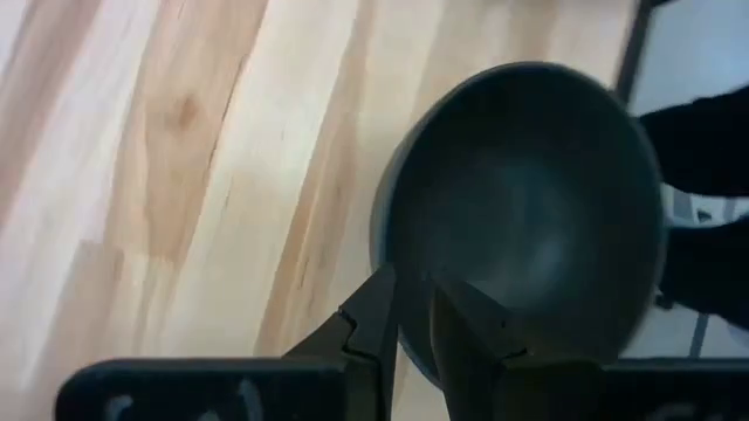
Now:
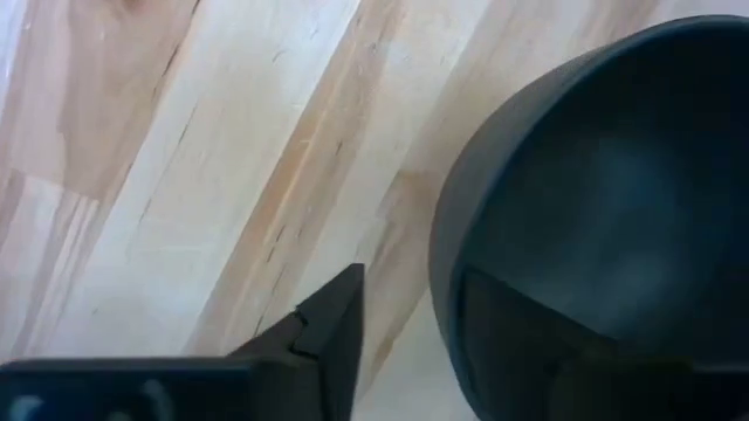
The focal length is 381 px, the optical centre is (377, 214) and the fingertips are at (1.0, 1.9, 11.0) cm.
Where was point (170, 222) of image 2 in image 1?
[225, 268]
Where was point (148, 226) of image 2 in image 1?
[210, 273]
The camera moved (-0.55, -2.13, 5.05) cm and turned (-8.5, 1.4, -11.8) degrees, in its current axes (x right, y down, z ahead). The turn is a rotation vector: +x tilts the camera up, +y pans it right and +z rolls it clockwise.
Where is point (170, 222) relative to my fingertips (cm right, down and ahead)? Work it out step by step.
In image 1: (225, 268)
Lens distortion: small
With the camera's turn undone = (225, 268) rotated by (8.5, -1.4, 11.8) degrees = (213, 178)
Shift in y = 178 - 222 = -44 px
Pixels from centre = 178 - 214 = -36 px
Depth = (focal length × move down - pixels from centre × move ahead) / shift = (381 × (-2.13) - (-36) × 5.05) / (-44) = (-811.53 - (-181.8)) / (-44) = -629.73 / (-44) = 14.3 cm
Right of the camera = (x - centre x) × depth / focal length = (170 - 377) × 14.3 / 381 = -7.8 cm
Down from the camera = (y - centre y) × depth / focal length = (222 - 214) × 14.3 / 381 = 0.3 cm
From the fingertips = (right, down, depth) - fingertips = (-7.8, 0.3, 14.3) - (1.0, 1.9, 11.0) = (-8.8, -1.6, 3.3) cm
Is that point where the fingertips would close? no
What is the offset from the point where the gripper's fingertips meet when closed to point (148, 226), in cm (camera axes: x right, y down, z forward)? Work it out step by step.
In image 1: (210, 273)
Lens distortion: small
With the camera's turn undone = (210, 273) rotated by (8.5, -1.4, 11.8) degrees = (197, 180)
Shift in x = 197 - 148 = 49 px
Pixels from centre = 197 - 377 = -180 px
Depth = (focal length × move right - pixels from centre × move ahead) / shift = (381 × (-0.55) - (-180) × 5.05) / 49 = (-209.55 - (-909)) / 49 = 699.45 / 49 = 14.3 cm
Right of the camera = (x - centre x) × depth / focal length = (148 - 377) × 14.3 / 381 = -8.6 cm
Down from the camera = (y - centre y) × depth / focal length = (226 - 214) × 14.3 / 381 = 0.5 cm
From the fingertips = (right, down, depth) - fingertips = (-8.6, 0.5, 14.3) - (1.0, 1.9, 11.0) = (-9.6, -1.4, 3.3) cm
Is that point where the fingertips would close? no
